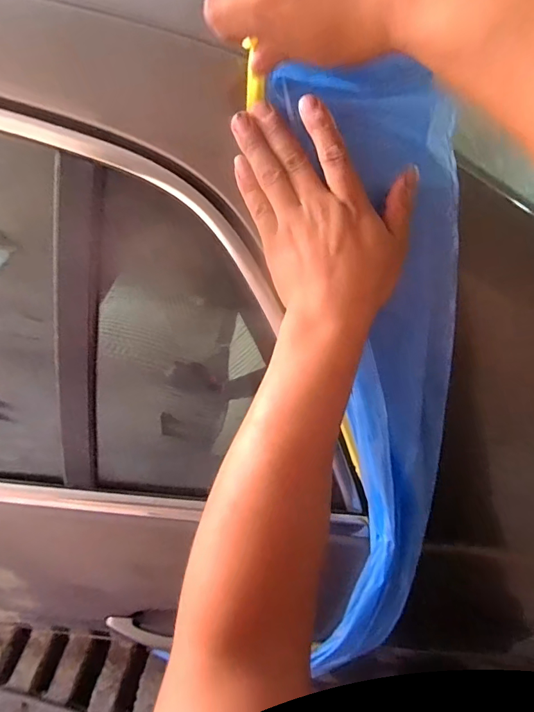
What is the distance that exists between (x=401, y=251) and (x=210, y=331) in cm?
111.2

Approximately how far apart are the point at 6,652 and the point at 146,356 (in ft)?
3.107

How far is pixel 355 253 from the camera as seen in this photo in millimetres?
280

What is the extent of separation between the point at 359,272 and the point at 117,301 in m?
1.098

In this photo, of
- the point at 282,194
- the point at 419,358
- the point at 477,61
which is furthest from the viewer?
the point at 419,358

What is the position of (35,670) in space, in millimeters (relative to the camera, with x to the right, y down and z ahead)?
(-677, 920, 1241)

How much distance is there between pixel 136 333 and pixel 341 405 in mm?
1096

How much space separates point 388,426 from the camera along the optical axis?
358mm

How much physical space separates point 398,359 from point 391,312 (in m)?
0.040

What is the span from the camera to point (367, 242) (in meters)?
0.283

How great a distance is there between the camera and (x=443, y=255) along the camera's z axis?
0.326m

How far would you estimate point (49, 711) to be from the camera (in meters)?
1.164

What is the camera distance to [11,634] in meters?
1.257

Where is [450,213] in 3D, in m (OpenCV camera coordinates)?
(0.139, -0.108, 0.321)

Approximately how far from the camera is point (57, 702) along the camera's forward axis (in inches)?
46.29

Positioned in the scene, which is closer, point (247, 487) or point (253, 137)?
point (247, 487)

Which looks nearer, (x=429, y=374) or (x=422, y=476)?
(x=429, y=374)

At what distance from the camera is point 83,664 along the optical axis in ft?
3.988

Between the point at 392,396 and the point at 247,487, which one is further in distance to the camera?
the point at 392,396

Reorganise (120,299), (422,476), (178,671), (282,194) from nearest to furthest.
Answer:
(178,671)
(282,194)
(422,476)
(120,299)

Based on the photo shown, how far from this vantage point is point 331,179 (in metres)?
0.290

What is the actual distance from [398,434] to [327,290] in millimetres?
157

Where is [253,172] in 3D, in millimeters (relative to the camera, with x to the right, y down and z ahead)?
(-9, -132, 304)
